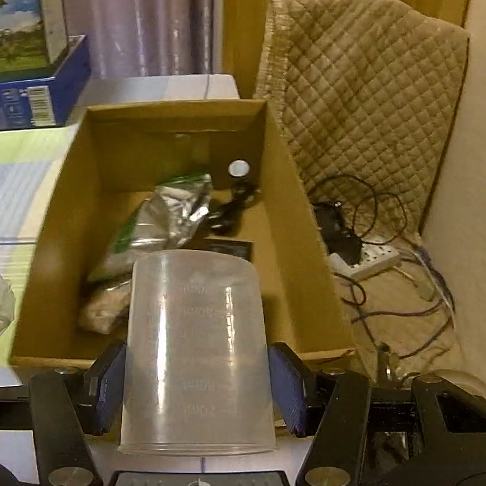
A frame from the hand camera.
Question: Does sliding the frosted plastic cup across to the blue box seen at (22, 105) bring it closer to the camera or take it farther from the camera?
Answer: farther

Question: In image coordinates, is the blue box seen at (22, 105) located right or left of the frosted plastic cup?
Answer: left

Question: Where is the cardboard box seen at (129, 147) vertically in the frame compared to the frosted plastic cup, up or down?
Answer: up

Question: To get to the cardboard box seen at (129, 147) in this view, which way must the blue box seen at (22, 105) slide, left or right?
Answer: right

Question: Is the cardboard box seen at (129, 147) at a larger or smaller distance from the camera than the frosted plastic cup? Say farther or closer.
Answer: farther

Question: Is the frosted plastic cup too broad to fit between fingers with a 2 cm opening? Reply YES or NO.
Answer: YES

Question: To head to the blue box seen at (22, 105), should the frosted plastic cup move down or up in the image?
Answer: up

